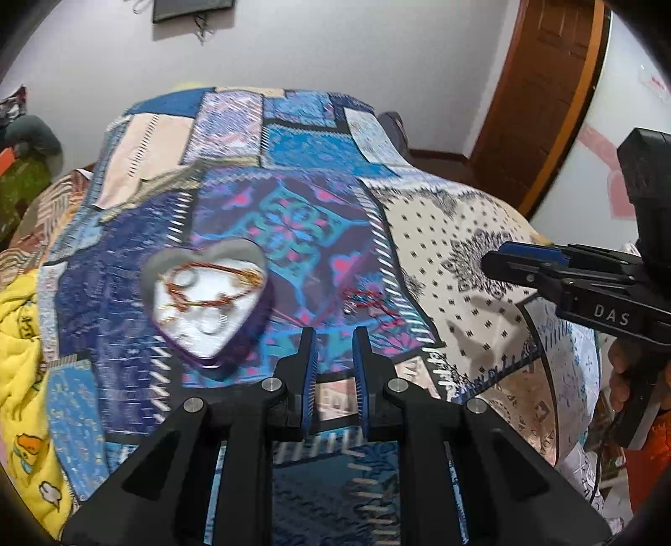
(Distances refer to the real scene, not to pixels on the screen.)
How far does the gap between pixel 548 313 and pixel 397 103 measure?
5.523 ft

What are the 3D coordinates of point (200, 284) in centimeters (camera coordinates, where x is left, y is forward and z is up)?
(9.9, 16.8, -1.0)

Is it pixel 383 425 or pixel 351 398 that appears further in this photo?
pixel 351 398

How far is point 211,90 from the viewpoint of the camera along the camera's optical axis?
53.2cm

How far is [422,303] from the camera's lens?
23.3cm

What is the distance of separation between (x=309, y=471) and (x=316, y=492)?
0.047 feet

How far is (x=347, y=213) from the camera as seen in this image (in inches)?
10.29

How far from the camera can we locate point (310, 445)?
0.414ft

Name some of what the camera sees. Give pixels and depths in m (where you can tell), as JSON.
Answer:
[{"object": "patchwork bedspread", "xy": [293, 139], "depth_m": 0.529}, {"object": "red-and-gold beaded bracelet", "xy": [209, 289]}]

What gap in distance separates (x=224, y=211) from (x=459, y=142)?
2.24 m

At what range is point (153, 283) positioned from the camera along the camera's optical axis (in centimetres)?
15.6

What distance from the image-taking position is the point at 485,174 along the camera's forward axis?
5.721 ft

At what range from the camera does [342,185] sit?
0.30 meters

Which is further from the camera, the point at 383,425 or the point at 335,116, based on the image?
the point at 335,116

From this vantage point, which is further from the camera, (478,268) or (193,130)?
(193,130)

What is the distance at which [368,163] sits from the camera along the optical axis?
20.52 inches

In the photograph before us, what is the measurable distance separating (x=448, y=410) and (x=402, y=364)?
11.9cm

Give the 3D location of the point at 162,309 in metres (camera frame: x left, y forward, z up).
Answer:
(0.121, 0.149, -0.027)
